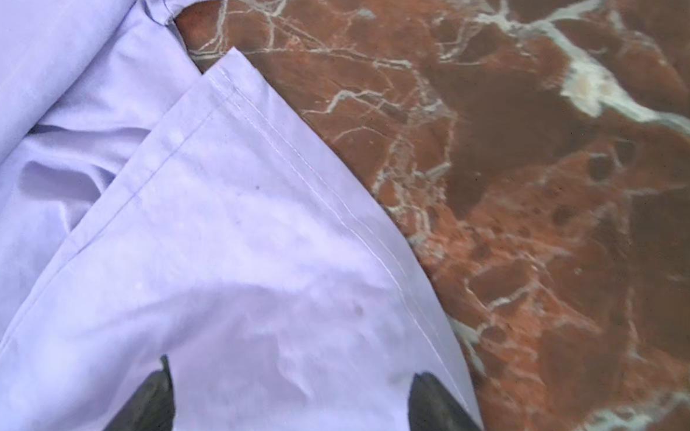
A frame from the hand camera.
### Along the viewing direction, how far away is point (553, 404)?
Estimated at 18.9 centimeters.

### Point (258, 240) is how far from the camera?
Roughly 18.1 centimeters.

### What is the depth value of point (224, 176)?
Looks like 18.3 centimeters.

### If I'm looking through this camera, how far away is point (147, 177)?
Approximately 18.2 centimeters.

